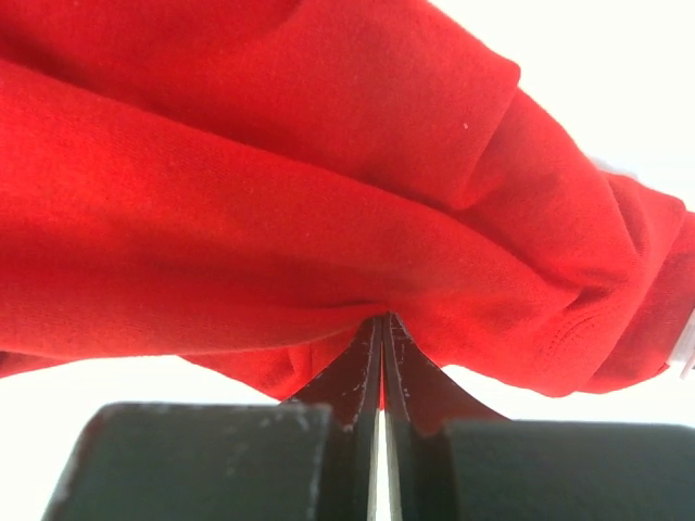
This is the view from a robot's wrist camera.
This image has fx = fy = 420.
Operator: How far into the scene is the spot at pixel [299, 240], counting from the camera? Say it as you would aloud.
Robot: thirteen centimetres
Operator: How far into the scene is the spot at pixel [530, 197], counting from the camera? Say it as you would aloud.
Robot: fourteen centimetres
Operator: How far into the scene is the spot at pixel [134, 211], counting from the camera? Say it as you would aloud.
Robot: eleven centimetres
Operator: How far into the scene is the spot at pixel [518, 379], counting from the camera? Say it as you would aloud.
Robot: sixteen centimetres
Operator: How far into the scene is the spot at pixel [428, 126], counting from the camera? Say it as you would aloud.
Robot: thirteen centimetres
Operator: How far into the scene is the spot at pixel [570, 66], counting from the camera? Say it as you would aloud.
Robot: fifteen centimetres
